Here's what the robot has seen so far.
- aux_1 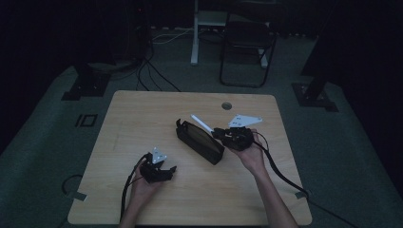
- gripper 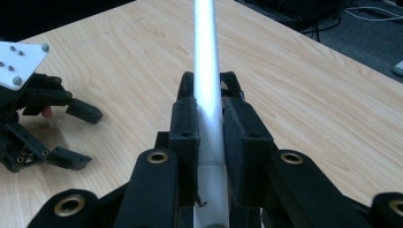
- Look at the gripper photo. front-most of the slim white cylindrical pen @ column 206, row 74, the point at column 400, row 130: The slim white cylindrical pen @ column 206, row 74.
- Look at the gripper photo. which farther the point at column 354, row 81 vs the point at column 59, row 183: The point at column 354, row 81.
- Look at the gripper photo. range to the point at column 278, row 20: 159.7 centimeters.
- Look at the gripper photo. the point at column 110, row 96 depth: 34.9 centimeters.
